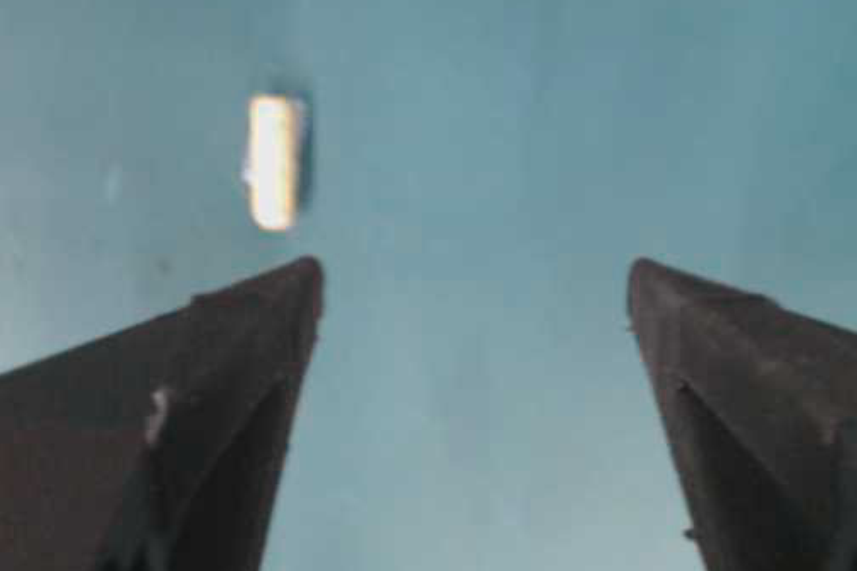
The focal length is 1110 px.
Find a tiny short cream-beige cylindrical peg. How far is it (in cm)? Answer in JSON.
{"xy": [274, 162], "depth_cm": 22.0}
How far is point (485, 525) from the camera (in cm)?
24.4
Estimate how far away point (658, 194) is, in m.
0.232
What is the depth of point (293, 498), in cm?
24.0
